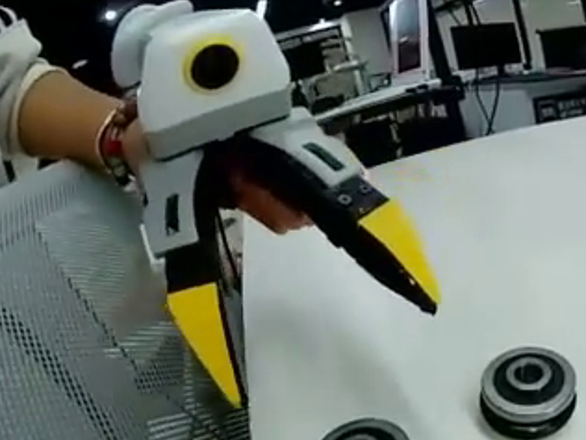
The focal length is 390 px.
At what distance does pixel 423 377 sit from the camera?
0.179 m

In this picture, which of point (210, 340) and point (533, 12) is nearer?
point (210, 340)

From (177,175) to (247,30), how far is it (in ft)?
0.249

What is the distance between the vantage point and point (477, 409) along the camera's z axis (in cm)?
14.7

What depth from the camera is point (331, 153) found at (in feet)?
0.624

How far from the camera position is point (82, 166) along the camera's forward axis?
11.48 inches

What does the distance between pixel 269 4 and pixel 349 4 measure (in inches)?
42.60

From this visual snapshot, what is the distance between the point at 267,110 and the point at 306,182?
0.046 metres

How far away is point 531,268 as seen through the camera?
23.3cm

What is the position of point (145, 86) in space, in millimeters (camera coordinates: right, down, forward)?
(-68, -62, 164)

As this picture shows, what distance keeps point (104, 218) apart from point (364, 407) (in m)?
0.234

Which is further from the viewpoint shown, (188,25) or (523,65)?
(523,65)

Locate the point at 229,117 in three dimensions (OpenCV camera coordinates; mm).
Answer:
(-32, -51, 189)

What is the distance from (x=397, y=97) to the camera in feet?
2.366

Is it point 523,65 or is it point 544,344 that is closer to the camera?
point 544,344

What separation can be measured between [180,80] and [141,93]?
1.9cm

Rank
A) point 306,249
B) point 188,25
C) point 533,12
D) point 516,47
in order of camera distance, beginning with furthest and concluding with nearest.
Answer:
point 533,12, point 516,47, point 306,249, point 188,25

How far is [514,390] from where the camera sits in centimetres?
12.7

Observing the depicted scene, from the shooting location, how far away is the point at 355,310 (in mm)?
261

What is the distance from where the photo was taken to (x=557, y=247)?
24.3 cm

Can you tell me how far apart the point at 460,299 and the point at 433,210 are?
0.561 feet

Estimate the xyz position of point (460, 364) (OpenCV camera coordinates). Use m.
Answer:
(0.085, 0.073, 0.178)

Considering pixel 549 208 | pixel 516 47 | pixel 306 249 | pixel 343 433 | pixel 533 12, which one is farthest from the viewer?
pixel 533 12
